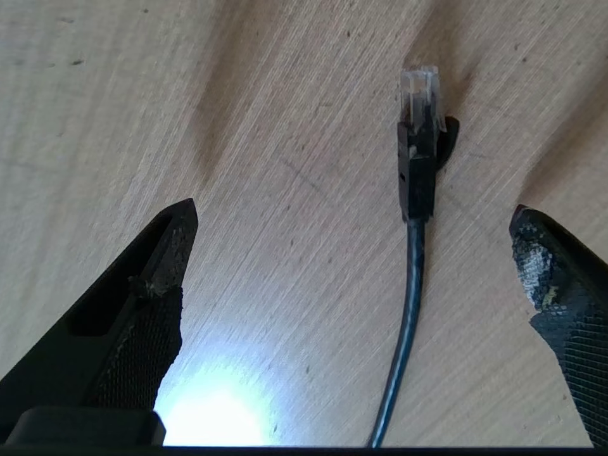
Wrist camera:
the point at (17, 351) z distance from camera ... 18.1 centimeters
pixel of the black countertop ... no black countertop in this image
